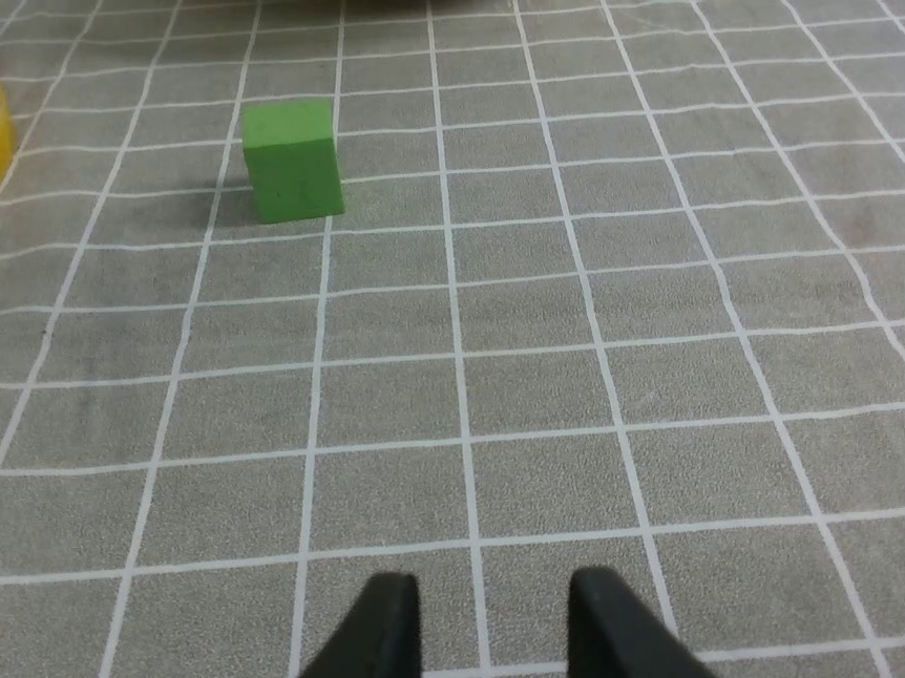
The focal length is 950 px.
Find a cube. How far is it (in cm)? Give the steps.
Position in the image: (293, 157)
Endpoints: (283, 102), (298, 220)
Apparent span = √((298 - 283)² + (220 - 102)²) = 119 px
True span ≈ 4.4 cm
Depth = focal length · true span / apparent span = 950 · 4.4 / 119 = 35.1 cm
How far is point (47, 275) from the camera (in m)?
0.36
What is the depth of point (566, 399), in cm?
29.7
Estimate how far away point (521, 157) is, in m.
0.40
